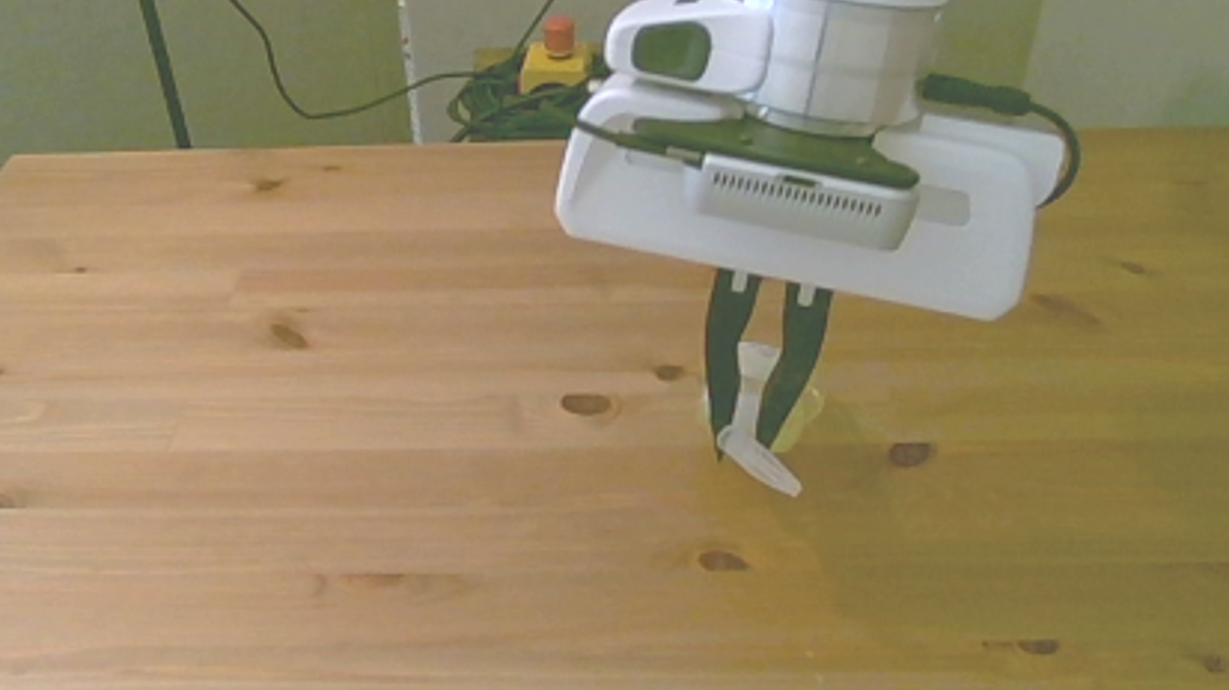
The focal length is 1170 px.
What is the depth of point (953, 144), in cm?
46.3
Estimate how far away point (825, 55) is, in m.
0.44
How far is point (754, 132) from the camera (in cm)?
47.7
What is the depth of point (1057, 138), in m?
0.46
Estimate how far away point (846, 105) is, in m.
0.45
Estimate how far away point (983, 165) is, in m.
0.46
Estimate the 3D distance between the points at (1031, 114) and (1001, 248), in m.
0.05
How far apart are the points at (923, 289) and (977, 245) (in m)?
0.03
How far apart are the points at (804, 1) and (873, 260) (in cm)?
11.8
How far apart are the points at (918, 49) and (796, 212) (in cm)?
8.4
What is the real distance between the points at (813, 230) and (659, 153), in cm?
7.3
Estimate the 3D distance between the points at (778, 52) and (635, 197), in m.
0.10
